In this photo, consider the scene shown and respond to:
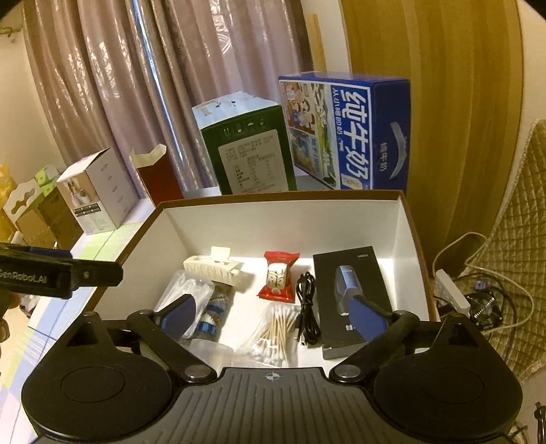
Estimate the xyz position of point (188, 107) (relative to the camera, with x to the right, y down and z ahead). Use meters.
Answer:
(-0.449, -0.686, 1.189)

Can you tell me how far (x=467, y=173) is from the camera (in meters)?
0.51

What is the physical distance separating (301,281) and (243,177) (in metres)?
0.18

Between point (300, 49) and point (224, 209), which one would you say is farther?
point (300, 49)

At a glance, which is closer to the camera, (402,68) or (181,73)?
(402,68)

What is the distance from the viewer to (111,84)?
1.06 m

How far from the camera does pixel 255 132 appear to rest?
353 mm

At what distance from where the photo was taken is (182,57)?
1.02 metres

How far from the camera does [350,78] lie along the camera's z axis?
315 millimetres

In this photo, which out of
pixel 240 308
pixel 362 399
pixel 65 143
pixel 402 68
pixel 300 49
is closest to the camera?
pixel 362 399

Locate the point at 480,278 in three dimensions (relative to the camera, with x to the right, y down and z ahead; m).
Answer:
(0.626, 0.131, 0.572)

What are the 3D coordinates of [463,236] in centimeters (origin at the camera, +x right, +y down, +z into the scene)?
(59.5, 0.3, 63.1)

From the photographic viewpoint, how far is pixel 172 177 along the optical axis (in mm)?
498

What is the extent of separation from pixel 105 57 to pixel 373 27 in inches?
56.51

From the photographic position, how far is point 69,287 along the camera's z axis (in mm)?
118

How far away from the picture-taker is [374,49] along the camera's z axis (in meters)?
0.36

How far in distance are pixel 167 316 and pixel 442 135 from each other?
24.75 inches

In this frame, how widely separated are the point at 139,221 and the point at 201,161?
3.003 feet

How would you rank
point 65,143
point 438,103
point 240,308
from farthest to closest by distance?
point 65,143 > point 438,103 > point 240,308

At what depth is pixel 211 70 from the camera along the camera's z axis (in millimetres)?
1085

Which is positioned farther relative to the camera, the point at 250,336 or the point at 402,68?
the point at 402,68

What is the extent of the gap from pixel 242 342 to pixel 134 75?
1.45m

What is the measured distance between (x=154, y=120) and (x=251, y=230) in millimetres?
1257
